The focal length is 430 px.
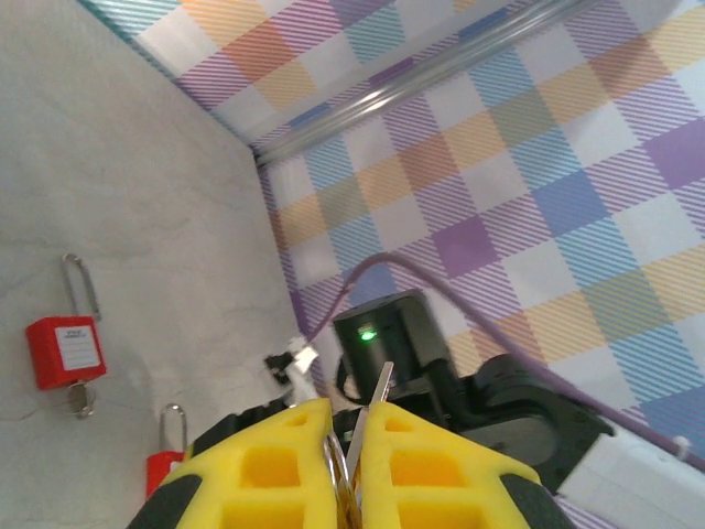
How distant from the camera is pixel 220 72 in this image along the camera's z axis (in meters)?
0.688

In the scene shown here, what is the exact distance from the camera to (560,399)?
0.247 metres

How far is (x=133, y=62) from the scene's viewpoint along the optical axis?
0.559m

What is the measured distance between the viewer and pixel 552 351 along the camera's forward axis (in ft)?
2.127

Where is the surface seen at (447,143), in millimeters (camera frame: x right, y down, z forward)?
(185, -222, 785)

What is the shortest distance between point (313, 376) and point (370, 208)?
0.322m

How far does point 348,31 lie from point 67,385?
641mm

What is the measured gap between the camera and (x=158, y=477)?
32.9 centimetres

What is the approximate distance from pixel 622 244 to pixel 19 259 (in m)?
0.734

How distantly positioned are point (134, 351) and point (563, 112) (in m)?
0.729

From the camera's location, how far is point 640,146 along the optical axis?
0.666m

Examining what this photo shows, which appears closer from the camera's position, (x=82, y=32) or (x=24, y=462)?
(x=24, y=462)

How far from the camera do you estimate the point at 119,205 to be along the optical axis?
42.6 cm

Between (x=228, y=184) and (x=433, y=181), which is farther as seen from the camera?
(x=433, y=181)

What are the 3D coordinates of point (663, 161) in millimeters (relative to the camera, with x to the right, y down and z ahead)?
(481, -158, 649)

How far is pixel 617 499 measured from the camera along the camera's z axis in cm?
25.0

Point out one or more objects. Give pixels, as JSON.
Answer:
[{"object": "key", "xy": [377, 388]}]
